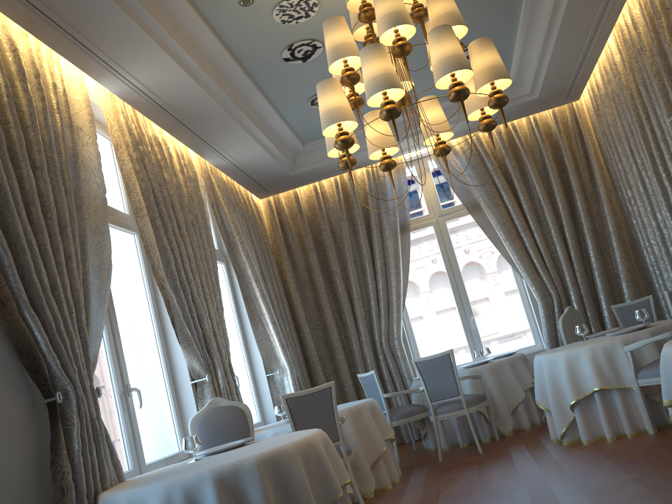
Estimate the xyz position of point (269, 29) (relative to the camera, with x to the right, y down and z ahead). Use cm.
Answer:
(-61, -204, 600)

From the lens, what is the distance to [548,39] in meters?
7.26

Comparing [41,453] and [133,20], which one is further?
[133,20]

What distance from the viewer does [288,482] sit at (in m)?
3.68

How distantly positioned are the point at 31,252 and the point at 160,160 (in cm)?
284

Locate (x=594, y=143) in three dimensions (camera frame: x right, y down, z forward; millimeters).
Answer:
(3774, -1591, 9472)

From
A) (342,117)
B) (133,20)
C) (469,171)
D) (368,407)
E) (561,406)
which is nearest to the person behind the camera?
(342,117)

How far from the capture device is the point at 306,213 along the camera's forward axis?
10160 mm

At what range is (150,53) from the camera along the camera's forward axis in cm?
541

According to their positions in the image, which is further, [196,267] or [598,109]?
[598,109]

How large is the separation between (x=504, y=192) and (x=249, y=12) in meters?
5.04

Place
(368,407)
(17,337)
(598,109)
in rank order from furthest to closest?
(598,109)
(368,407)
(17,337)

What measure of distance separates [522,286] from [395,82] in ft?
20.2

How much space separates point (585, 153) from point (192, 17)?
20.7 feet

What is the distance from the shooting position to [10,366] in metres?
3.86

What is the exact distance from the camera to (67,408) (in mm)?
3969

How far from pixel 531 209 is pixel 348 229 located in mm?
2672

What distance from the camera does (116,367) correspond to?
210 inches

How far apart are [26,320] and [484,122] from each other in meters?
3.42

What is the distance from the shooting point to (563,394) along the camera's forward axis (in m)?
5.99

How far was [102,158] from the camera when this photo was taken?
6740mm

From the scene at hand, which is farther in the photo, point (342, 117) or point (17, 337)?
point (342, 117)

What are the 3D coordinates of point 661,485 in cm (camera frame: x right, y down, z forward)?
(197, 141, 390)
